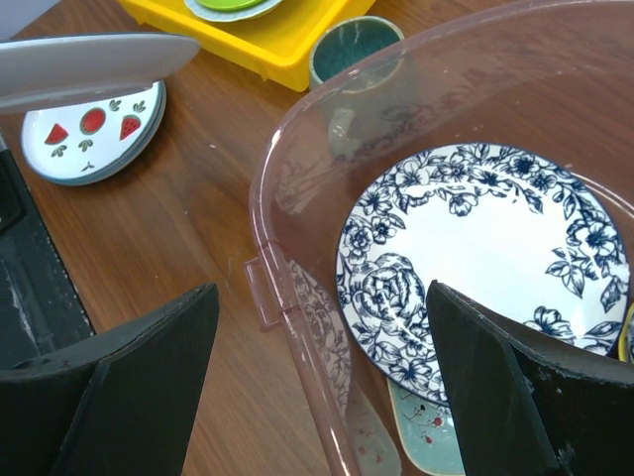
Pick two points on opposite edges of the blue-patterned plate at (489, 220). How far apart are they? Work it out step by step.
Actual size ≈ 21.4 cm
Edges: (342, 307), (611, 221)
Apparent size = √((611 − 342)² + (307 − 221)²) = 282 px
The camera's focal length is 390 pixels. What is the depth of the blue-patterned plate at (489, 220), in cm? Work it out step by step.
Distance from the camera = focal length × actual size / apparent size = 390 × 21.4 / 282 = 29.6 cm
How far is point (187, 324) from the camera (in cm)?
11.5
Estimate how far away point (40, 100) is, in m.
0.23
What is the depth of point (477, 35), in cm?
25.7
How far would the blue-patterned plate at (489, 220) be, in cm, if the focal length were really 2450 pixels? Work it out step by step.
Distance from the camera = focal length × actual size / apparent size = 2450 × 21.4 / 282 = 185.9 cm
